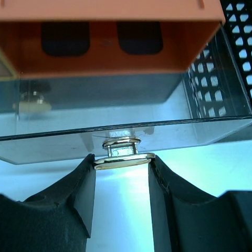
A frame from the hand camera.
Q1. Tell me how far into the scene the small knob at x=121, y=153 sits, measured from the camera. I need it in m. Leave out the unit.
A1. 0.130

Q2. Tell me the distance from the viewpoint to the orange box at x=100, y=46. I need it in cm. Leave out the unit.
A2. 20.2

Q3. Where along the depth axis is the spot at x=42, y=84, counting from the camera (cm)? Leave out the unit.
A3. 20.4

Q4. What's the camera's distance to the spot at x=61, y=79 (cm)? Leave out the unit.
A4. 20.0

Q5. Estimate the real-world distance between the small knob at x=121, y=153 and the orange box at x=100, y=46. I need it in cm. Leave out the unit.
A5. 12.1

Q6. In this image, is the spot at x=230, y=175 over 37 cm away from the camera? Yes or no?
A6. No

